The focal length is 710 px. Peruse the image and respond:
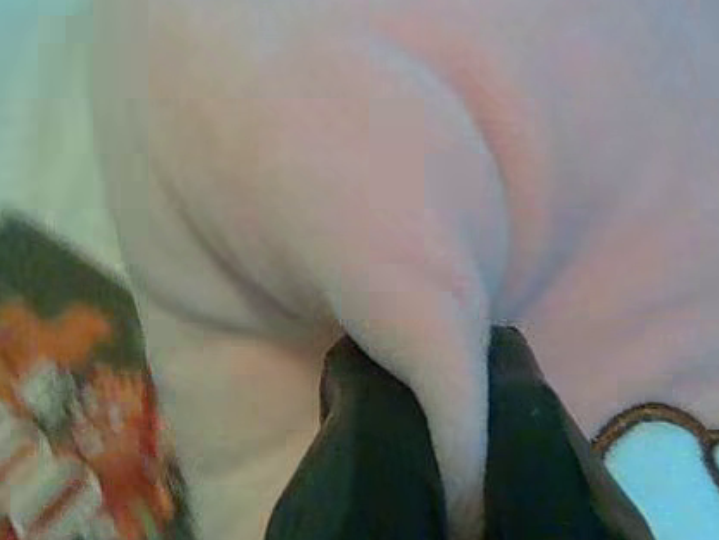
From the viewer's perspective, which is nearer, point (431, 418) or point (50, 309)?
point (431, 418)

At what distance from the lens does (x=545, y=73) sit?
11.6 cm

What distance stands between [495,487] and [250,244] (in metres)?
0.048

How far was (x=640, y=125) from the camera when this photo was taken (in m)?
0.127

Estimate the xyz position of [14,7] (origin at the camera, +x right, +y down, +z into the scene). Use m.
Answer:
(-0.168, -0.128, 0.349)

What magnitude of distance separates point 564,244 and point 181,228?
62mm

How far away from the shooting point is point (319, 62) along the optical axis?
100mm

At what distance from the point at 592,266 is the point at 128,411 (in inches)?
6.23

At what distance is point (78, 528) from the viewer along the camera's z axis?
0.650 ft

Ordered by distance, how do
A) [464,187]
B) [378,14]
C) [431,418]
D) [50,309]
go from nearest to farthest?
[431,418] < [464,187] < [378,14] < [50,309]

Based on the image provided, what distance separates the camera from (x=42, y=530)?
19.7 centimetres

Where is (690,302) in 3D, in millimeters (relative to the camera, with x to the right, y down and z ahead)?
(59, 6, 123)

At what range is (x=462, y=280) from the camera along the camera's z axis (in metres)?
0.077

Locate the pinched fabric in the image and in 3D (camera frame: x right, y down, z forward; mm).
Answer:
(425, 311), at (7, 4, 73)

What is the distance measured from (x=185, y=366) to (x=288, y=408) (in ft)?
0.098

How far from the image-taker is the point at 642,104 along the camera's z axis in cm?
12.9

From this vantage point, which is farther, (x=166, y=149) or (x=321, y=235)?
(x=166, y=149)

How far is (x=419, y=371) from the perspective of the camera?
0.229ft
